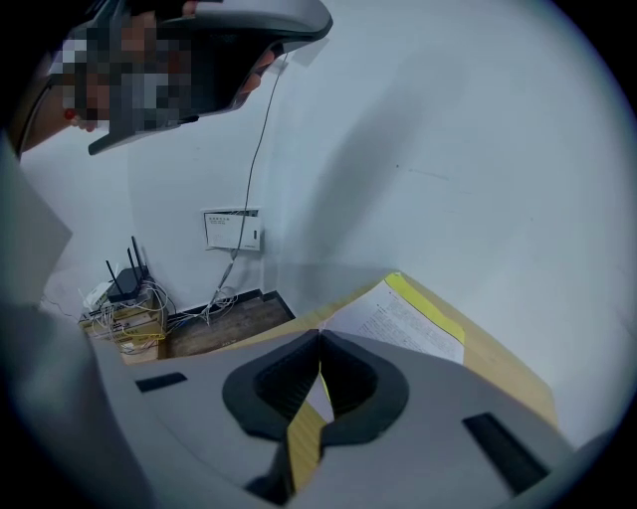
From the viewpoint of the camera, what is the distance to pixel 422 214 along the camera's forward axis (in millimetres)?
323

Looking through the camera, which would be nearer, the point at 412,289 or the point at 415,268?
the point at 412,289

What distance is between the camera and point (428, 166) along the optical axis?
28.4 cm

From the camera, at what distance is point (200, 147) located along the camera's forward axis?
0.490 m

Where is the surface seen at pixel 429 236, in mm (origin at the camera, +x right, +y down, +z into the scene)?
(267, -46, 320)

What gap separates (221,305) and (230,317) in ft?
0.342

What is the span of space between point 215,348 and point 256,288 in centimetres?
48.7

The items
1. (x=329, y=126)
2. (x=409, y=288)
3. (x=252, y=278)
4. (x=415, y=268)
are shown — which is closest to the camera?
(x=409, y=288)

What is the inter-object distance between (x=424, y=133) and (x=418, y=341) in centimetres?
44.5

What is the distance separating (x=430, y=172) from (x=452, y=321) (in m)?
0.331

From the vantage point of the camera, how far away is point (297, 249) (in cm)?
78.3

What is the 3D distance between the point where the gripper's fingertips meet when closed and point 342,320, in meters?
0.096

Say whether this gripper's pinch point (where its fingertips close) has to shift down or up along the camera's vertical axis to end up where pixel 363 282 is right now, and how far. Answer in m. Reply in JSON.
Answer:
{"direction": "down", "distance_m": 0.043}

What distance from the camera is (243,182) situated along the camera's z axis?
68.8 centimetres

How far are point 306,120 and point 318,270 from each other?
2.302 ft

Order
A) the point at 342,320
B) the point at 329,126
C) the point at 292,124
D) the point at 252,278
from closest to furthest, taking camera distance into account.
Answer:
the point at 342,320, the point at 329,126, the point at 292,124, the point at 252,278

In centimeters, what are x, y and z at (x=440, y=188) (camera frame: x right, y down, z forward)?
(27.8, -15.4, 27.8)

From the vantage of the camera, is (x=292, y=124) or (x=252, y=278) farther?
(x=252, y=278)

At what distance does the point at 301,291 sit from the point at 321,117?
2.779ft

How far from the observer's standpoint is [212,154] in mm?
538

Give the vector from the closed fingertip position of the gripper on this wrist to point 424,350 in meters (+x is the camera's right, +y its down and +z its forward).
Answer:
(0.155, 0.083, 0.061)

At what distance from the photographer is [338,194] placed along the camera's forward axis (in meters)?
0.511

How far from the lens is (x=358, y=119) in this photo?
1.252ft

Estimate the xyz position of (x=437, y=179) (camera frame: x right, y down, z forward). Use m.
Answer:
(0.273, -0.176, 0.277)

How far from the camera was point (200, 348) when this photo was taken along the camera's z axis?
0.702 m

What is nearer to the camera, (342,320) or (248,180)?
(342,320)

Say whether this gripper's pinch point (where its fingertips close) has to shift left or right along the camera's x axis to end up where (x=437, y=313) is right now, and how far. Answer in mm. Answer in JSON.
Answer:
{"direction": "right", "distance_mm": 226}
